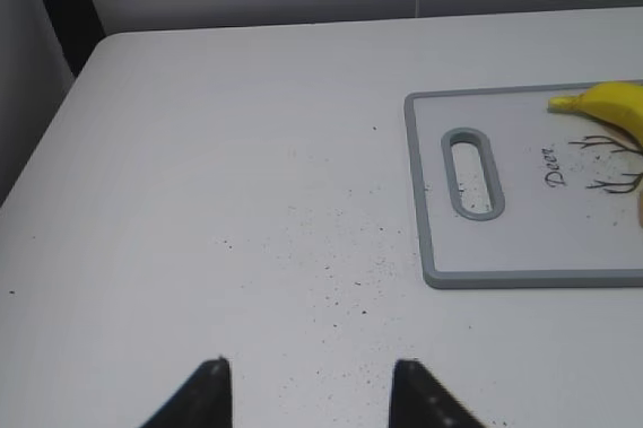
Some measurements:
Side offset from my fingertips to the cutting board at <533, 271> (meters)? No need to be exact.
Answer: 0.16 meters right
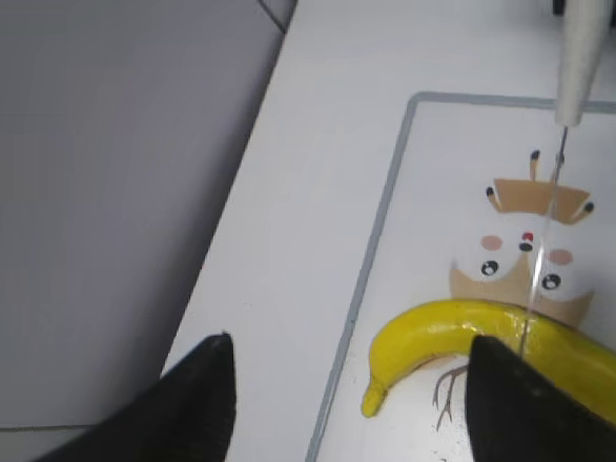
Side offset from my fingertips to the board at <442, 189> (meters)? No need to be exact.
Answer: 0.07 meters right
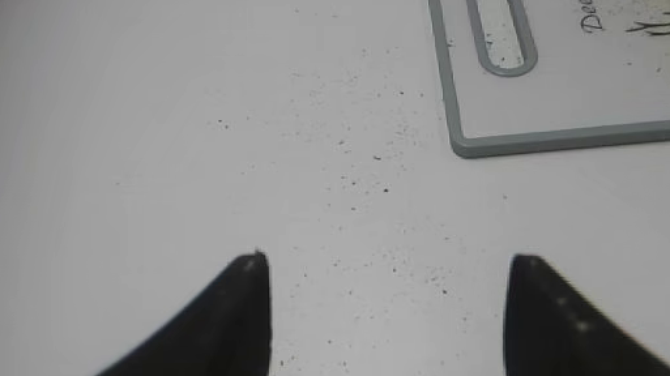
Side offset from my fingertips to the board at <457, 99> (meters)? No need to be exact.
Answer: 0.05 meters right
